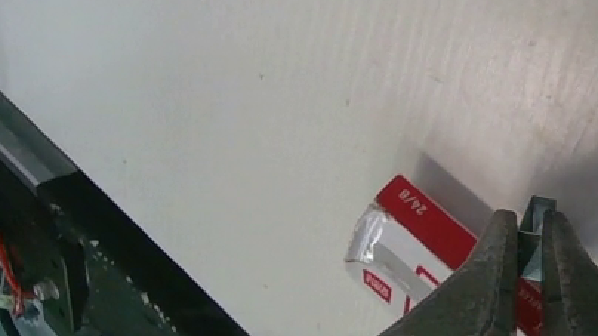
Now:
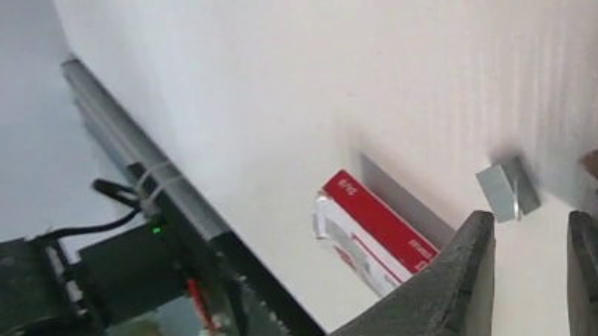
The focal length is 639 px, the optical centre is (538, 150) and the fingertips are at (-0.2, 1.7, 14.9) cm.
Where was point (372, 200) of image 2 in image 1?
[448, 221]
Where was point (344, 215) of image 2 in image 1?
[409, 240]
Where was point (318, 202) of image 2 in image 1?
[368, 218]
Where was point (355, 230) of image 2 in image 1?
[424, 261]
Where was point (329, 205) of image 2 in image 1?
[387, 225]
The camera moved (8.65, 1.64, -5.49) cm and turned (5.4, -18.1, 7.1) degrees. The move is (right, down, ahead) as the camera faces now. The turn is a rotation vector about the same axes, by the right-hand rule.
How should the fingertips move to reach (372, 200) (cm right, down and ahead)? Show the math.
Same point in image 1: (448, 221)
Lens distortion: small
Without the rotation = (448, 221) rotated by (-5.4, 18.1, -7.1) degrees = (665, 282)
Disparity in x = 665 - 372 = 293 px
Pixels from centre = 665 - 538 = 127 px
Depth = (focal length * move right - pixels from centre * move ahead) / disparity = (639 * 8.65 - 127 * (-5.49)) / 293 = (5527.35 - (-697.23)) / 293 = 6224.58 / 293 = 21.2 cm
Right of the camera = (x - centre x) * depth / focal length = (372 - 538) * 21.2 / 639 = -5.5 cm
Down from the camera = (y - centre y) * depth / focal length = (200 - 150) * 21.2 / 639 = 1.7 cm
From the fingertips = (right, down, depth) - fingertips = (-5.5, 1.7, 21.2) - (-0.2, 1.7, 14.9) = (-5.3, 0.0, 6.3) cm
Would closing now pinch that exact spot? no
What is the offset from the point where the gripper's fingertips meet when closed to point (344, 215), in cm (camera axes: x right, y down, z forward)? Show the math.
Same point in image 1: (409, 240)
Lens distortion: small
Without the rotation = (409, 240) rotated by (-5.4, 18.1, -7.1) degrees = (628, 304)
Disparity in x = 628 - 344 = 284 px
Pixels from centre = 628 - 538 = 90 px
Depth = (focal length * move right - pixels from centre * move ahead) / disparity = (639 * 8.65 - 90 * (-5.49)) / 284 = (5527.35 - (-494.1)) / 284 = 6021.45 / 284 = 21.2 cm
Right of the camera = (x - centre x) * depth / focal length = (344 - 538) * 21.2 / 639 = -6.4 cm
Down from the camera = (y - centre y) * depth / focal length = (215 - 150) * 21.2 / 639 = 2.2 cm
From the fingertips = (right, down, depth) - fingertips = (-6.4, 2.2, 21.2) - (-0.2, 1.7, 14.9) = (-6.2, 0.5, 6.3) cm
Would closing now pinch that exact spot? no
